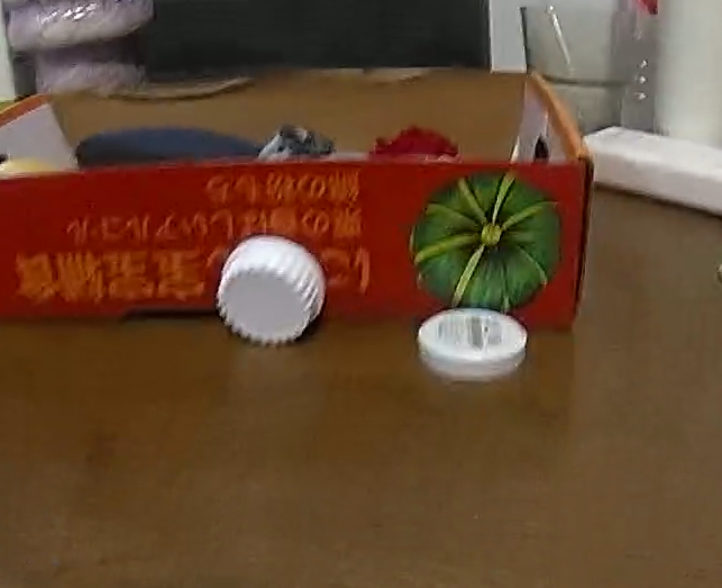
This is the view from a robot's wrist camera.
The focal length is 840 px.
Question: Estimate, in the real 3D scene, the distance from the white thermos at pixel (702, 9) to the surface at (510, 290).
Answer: 31.3 cm.

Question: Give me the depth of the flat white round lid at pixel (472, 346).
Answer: 30.2 cm.

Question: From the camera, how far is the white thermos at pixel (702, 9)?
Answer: 50.5 cm.

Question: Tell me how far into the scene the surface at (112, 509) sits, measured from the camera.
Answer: 23.4 cm.

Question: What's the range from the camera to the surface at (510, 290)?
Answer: 32.7 cm.

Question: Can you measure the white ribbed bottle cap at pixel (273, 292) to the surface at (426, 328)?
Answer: 5.9 cm.

